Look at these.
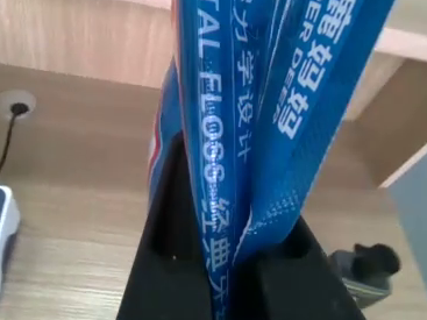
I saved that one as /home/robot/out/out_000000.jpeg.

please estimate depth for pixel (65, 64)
Roughly 0.582 m.

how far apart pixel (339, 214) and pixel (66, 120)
Roughly 0.438 m.

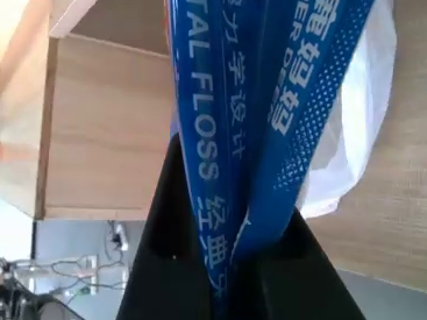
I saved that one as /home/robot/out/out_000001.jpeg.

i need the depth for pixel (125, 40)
Roughly 0.723 m.

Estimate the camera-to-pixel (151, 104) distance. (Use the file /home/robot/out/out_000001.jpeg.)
Roughly 0.776 m.

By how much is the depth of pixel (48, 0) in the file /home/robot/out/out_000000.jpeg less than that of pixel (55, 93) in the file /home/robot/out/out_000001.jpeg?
0.151 m.

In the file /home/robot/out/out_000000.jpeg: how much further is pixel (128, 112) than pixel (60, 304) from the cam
Roughly 0.200 m.

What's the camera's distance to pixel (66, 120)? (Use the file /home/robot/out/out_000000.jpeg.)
Roughly 0.550 m.

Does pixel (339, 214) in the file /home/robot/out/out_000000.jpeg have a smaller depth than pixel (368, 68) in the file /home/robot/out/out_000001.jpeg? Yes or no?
No.

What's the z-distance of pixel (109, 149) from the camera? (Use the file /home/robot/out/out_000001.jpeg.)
Roughly 0.723 m.

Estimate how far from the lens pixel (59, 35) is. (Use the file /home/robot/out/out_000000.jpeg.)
Roughly 0.543 m.

